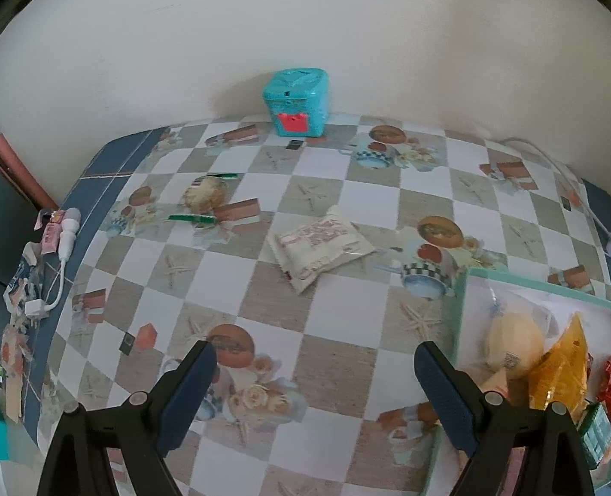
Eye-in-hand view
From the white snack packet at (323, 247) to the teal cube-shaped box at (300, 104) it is 19.9 centimetres.
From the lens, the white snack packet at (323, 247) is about 24.1 centimetres away.
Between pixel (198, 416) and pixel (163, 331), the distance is 9.7 centimetres.
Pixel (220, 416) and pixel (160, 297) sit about 14.6 centimetres from each other.
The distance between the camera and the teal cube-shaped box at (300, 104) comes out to 30.5 centimetres.
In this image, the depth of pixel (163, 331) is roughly 23.9 centimetres.
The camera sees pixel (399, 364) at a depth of 19.5 centimetres.
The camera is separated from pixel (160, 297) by 26.1 centimetres.
